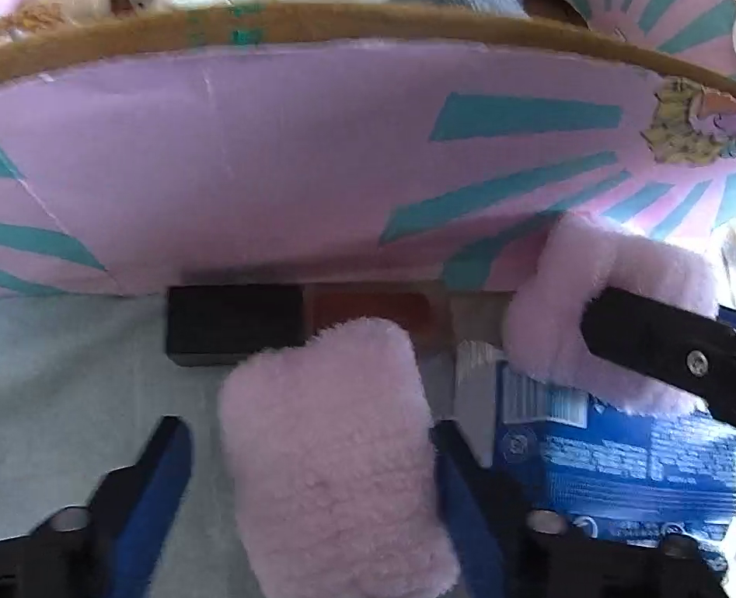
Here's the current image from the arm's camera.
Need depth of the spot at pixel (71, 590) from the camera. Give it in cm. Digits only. 5.3
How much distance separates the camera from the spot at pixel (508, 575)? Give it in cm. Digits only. 6.9
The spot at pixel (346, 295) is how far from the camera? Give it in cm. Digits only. 15.6
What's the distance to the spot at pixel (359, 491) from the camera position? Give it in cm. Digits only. 11.1
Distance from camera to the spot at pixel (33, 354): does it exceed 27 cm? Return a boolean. false
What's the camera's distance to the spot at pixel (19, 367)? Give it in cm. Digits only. 13.3
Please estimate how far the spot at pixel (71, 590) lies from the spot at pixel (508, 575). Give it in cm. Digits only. 7.2
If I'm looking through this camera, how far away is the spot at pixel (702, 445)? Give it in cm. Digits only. 15.0
